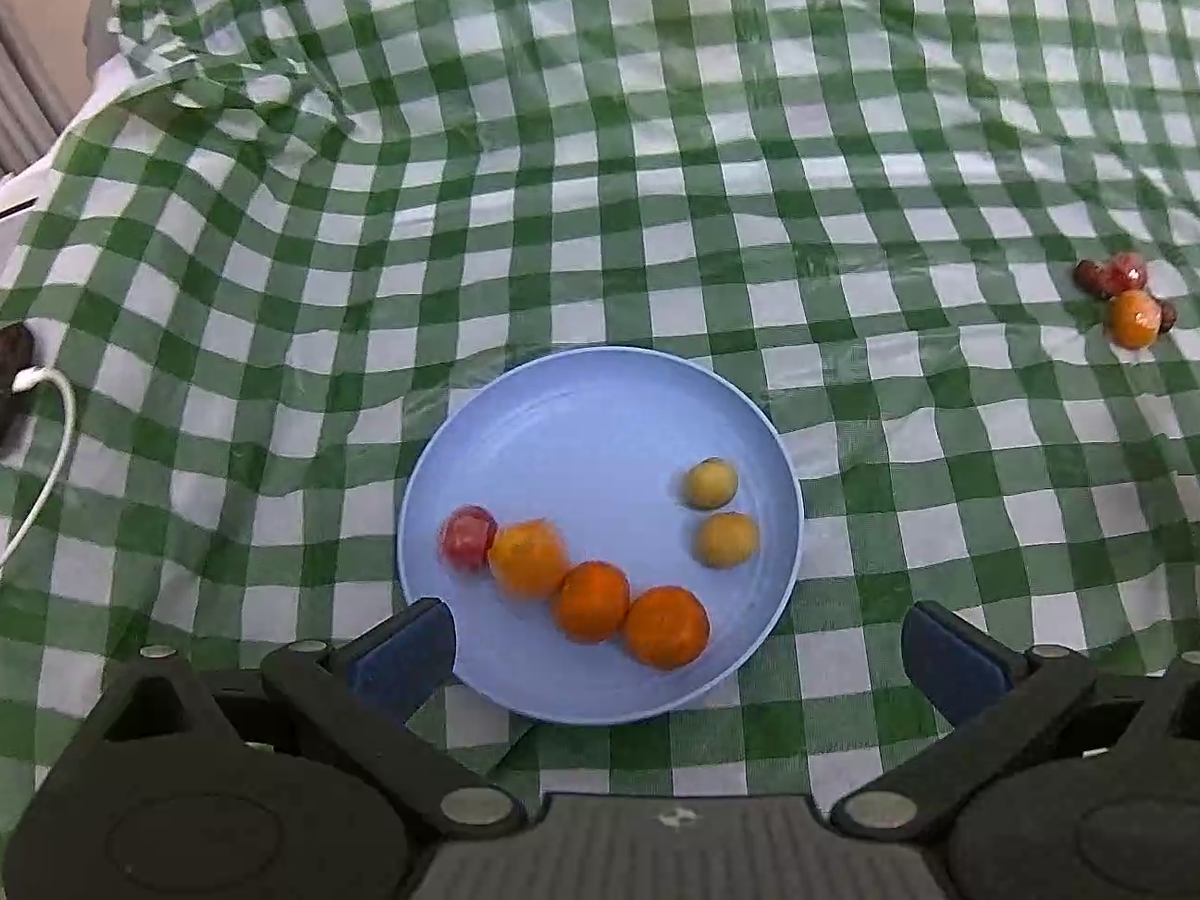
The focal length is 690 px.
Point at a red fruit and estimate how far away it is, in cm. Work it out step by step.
Pixel: (468, 536)
Endpoints: (457, 571), (475, 506)
Span in pixels = √((475 − 457)² + (571 − 506)²) = 67 px
Real span ≈ 3.4 cm
Depth = focal length × real span ÷ span in pixels = 690 × 3.4 ÷ 67 = 35.0 cm
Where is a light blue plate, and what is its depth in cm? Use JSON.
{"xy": [601, 413], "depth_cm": 37.6}
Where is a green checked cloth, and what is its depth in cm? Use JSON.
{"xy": [796, 97], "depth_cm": 49.8}
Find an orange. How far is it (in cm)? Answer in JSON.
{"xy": [1134, 318], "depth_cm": 38.2}
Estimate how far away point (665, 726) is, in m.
0.299
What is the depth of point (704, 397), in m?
0.368
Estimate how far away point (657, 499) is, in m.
0.352
